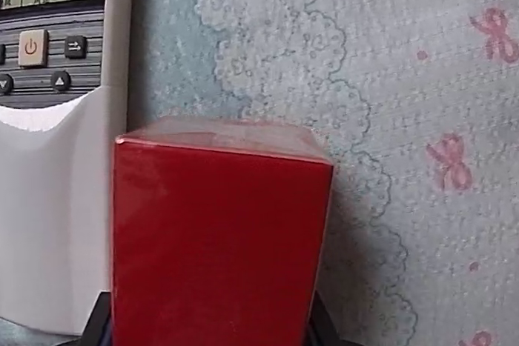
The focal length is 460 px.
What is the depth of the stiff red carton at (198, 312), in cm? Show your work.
True size ≈ 3.9 cm
Edge pixels: (111, 304), (308, 323)
Apparent size = √((308 − 111)² + (323 − 304)²) = 198 px
Depth = focal length × true size ÷ apparent size = 460 × 3.9 ÷ 198 = 9.1 cm
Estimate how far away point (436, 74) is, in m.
0.107
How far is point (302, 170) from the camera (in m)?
0.078
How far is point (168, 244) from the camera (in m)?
0.084
